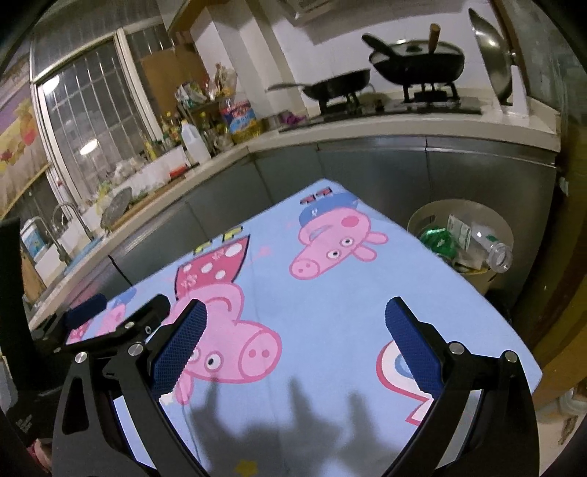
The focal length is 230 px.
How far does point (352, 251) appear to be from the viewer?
35.3 cm

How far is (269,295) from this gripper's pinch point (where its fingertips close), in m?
0.22

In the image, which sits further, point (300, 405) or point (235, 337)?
point (235, 337)

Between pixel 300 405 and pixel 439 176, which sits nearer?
pixel 300 405

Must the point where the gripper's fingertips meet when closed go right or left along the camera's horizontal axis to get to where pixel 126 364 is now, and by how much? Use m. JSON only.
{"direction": "left", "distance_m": 0.062}

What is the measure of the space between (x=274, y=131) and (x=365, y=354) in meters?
1.06

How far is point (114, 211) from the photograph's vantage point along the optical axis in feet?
2.98

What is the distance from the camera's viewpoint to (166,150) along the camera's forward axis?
1.21 metres

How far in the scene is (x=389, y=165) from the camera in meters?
0.58

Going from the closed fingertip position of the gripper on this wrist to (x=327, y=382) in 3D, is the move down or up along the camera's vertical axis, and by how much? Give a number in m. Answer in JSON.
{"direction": "down", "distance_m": 0.121}

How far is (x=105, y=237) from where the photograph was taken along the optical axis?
70.9 cm

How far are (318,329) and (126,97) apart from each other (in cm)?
184.5

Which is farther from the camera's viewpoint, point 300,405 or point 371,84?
point 371,84

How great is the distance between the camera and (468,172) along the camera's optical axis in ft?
1.37

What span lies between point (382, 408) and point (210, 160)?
1110 mm

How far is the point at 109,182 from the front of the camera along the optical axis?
1.01 metres

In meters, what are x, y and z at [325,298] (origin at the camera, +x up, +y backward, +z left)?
(-0.081, -0.303, -0.043)

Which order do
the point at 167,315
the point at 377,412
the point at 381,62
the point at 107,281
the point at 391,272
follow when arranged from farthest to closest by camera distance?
the point at 107,281
the point at 381,62
the point at 391,272
the point at 377,412
the point at 167,315

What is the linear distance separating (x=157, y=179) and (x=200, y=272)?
0.96 metres

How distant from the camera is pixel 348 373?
0.21m

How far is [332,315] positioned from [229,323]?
0.518 feet

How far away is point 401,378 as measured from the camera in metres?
0.18

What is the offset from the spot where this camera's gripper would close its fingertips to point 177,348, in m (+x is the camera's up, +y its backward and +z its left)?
(-0.010, 0.050, 0.051)

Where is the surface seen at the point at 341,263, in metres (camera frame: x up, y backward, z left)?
(-0.037, -0.341, -0.072)

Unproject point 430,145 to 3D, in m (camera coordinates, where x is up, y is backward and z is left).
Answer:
(0.237, -0.456, -0.341)

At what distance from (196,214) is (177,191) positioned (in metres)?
0.13

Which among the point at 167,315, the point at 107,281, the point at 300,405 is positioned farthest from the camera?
the point at 107,281
